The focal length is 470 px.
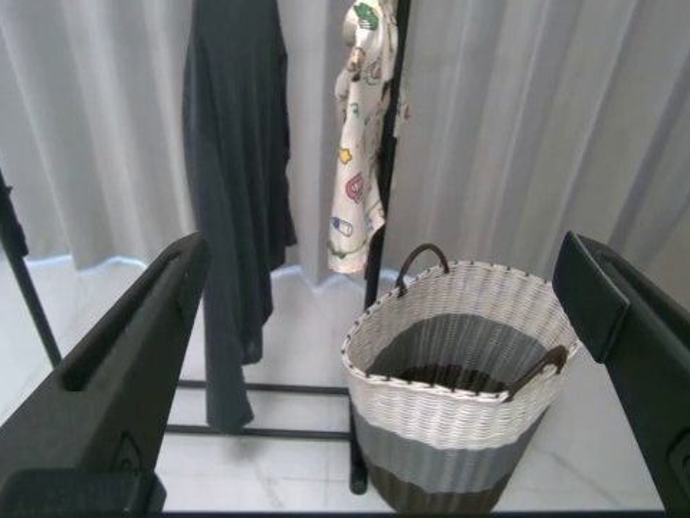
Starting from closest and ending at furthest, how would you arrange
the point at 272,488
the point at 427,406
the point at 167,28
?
the point at 427,406
the point at 272,488
the point at 167,28

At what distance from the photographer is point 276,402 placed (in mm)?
1211

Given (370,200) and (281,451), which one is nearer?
(370,200)

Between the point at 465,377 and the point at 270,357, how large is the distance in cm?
54.9

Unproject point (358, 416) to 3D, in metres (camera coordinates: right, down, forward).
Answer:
(0.026, 0.291, 0.854)

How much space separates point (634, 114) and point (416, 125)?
0.672m

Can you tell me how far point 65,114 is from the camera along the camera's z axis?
139.6 cm

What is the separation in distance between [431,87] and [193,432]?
1.112 m

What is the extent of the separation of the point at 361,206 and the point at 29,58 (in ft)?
3.905

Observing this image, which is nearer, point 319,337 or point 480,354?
point 480,354

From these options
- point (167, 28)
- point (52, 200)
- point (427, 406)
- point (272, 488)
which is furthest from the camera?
point (52, 200)

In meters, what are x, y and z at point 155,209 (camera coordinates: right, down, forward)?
(-0.640, -0.169, 1.568)

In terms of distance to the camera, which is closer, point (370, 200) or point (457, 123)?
point (370, 200)

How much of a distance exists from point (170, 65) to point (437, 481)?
4.085 feet

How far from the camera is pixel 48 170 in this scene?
1461mm

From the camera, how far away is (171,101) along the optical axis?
1352 millimetres

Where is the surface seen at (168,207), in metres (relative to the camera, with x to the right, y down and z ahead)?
(-0.601, -0.175, 1.582)

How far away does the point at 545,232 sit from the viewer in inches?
63.17

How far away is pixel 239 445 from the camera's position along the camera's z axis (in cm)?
109.9

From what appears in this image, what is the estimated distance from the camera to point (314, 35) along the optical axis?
4.091 ft

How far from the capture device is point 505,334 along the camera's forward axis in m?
1.062

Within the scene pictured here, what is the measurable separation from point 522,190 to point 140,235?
1.312 m

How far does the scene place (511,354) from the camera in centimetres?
105.3
